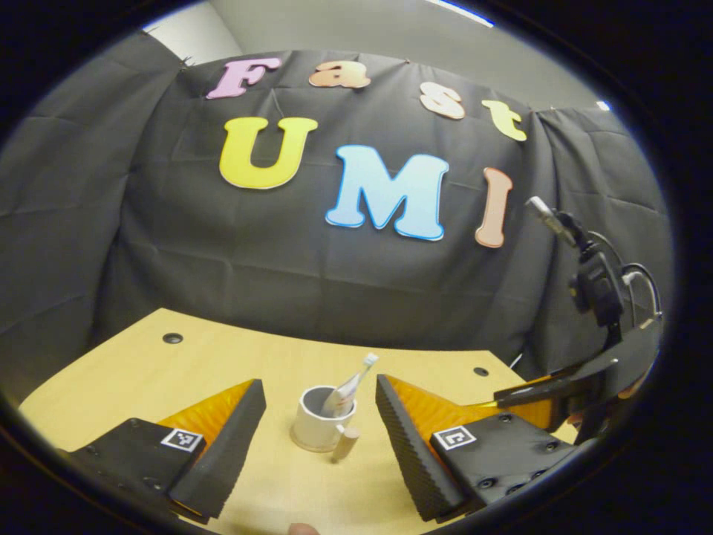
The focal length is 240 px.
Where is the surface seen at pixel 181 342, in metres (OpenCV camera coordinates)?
(-0.440, 0.219, 0.458)

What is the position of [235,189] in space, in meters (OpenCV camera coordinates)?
(-0.417, -0.319, 0.723)

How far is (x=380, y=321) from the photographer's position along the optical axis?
0.851 metres

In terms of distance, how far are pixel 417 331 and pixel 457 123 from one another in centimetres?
97.3

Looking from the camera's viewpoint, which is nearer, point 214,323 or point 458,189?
point 214,323

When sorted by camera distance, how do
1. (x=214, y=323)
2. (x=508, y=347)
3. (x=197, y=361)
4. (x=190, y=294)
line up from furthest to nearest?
(x=508, y=347), (x=190, y=294), (x=214, y=323), (x=197, y=361)

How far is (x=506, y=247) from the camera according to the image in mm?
823

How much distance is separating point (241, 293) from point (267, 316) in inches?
5.45

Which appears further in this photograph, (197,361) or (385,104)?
(385,104)

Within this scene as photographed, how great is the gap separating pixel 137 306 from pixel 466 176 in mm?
1502

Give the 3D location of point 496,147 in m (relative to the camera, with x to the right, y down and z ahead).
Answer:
(0.628, -0.577, 0.765)

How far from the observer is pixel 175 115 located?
0.614 m

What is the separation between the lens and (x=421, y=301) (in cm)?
84.3

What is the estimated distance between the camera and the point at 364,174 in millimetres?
784

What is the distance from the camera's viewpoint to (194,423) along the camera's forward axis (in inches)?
2.58

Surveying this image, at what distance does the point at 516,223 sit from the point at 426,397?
0.990 metres

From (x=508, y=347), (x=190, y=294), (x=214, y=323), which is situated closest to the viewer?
(x=214, y=323)

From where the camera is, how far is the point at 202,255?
2.394ft

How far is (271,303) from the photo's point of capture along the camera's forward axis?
2.638ft

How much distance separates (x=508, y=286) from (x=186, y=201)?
52.03 inches

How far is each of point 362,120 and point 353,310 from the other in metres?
0.820

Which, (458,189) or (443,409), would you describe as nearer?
(443,409)

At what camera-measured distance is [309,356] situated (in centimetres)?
58.6
